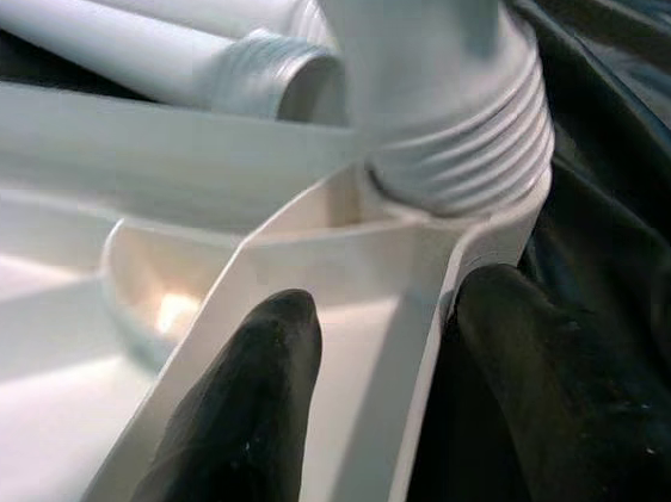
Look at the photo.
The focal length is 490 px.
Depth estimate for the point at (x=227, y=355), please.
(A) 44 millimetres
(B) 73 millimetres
(B)

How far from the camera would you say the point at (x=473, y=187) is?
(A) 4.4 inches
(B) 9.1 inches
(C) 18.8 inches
(A)

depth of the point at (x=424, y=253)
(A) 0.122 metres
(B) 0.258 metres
(A)

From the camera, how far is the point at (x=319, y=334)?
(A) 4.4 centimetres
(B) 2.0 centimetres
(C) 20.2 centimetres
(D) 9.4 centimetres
(D)

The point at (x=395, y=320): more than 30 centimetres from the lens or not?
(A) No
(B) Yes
(A)

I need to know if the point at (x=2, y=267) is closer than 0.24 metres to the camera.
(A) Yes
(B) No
(A)

